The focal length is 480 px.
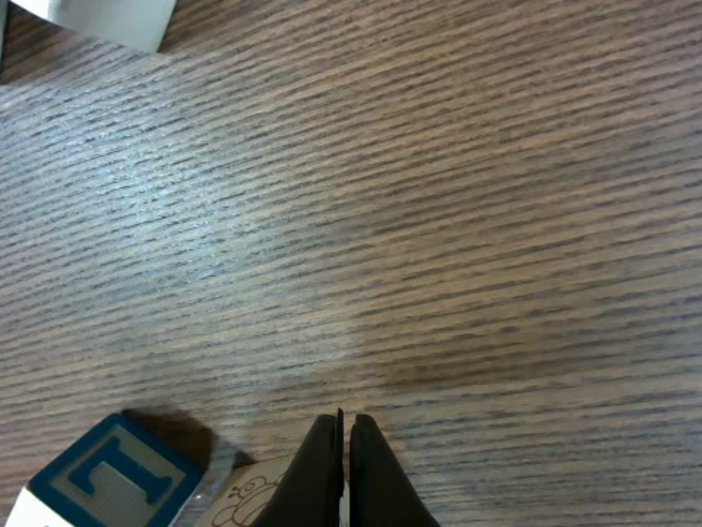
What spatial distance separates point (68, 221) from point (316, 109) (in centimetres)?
6.8

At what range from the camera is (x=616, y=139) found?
8.6 cm

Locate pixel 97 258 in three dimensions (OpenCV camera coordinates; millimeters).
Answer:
(-62, -1, 114)

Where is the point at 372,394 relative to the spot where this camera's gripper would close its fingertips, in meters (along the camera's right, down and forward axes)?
(0.006, -0.005, 0.014)

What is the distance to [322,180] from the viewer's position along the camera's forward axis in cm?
9.9

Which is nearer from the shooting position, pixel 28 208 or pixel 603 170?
pixel 603 170

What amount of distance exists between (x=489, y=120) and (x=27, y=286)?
119 mm

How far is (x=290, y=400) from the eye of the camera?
0.372 ft

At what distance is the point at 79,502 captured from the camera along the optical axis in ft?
0.326

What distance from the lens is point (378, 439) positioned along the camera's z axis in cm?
7.9

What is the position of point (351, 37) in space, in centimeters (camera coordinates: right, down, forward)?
(0.0, -4.3, 9.1)

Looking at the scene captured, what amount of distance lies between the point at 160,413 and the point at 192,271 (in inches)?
1.62

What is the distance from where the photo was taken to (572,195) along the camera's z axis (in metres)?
0.090

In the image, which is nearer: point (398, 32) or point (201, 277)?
point (398, 32)

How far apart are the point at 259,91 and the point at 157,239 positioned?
42 millimetres

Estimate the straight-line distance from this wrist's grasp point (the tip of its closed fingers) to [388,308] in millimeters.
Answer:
28

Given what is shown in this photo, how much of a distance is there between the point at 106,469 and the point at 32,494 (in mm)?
15

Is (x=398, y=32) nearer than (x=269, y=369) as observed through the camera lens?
Yes

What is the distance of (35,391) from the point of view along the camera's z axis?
129 mm

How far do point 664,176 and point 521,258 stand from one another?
0.029 metres

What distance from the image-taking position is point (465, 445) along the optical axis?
10.7cm

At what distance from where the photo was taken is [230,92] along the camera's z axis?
0.321 ft

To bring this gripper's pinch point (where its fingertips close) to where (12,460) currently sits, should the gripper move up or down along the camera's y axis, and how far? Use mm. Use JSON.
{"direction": "down", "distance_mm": 24}

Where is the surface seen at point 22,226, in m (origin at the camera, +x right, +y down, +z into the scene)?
(-0.082, -0.009, 0.117)

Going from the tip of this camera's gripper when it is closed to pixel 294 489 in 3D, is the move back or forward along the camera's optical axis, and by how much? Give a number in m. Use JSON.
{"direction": "back", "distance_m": 0.032}
